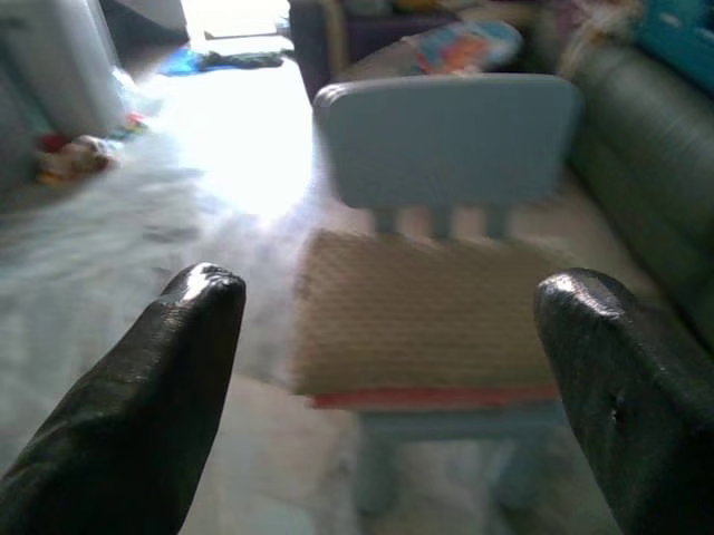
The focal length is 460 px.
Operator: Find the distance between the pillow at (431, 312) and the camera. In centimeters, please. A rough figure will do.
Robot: From the viewpoint of this photo, the pillow at (431, 312) is 62 centimeters away.
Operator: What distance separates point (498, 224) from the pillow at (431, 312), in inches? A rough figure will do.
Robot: distance from point (498, 224) to the pillow at (431, 312) is roughly 9 inches
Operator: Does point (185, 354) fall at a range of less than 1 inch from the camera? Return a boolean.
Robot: False
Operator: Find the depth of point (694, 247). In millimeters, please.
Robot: Point (694, 247) sits 948 millimeters from the camera.
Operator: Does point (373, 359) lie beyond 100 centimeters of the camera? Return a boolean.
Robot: False
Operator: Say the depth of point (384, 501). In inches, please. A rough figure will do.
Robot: Looking through the camera, point (384, 501) is about 32 inches away.
